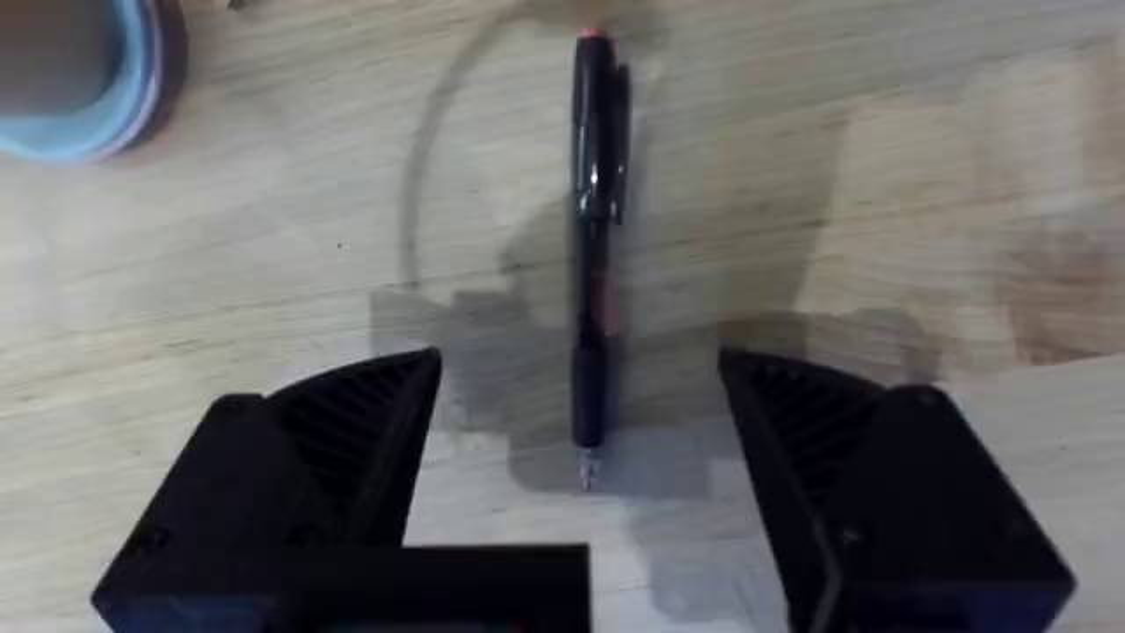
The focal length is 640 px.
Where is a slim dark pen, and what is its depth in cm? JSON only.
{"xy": [600, 150], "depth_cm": 18.9}
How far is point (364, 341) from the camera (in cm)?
22.5
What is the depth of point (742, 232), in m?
0.20
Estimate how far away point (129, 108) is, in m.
0.20
